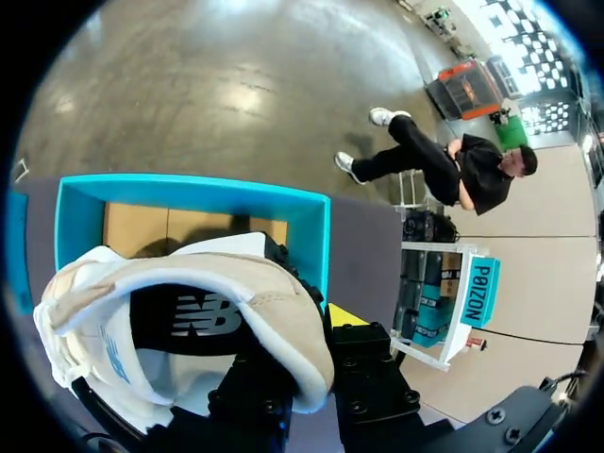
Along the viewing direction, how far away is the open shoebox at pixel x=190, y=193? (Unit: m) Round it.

approximately 0.19 m

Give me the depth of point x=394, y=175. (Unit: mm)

approximately 1600 mm

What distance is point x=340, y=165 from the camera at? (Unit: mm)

approximately 1330 mm

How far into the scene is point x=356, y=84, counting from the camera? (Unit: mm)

approximately 1487 mm

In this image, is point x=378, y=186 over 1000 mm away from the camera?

yes

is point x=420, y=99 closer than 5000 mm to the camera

yes

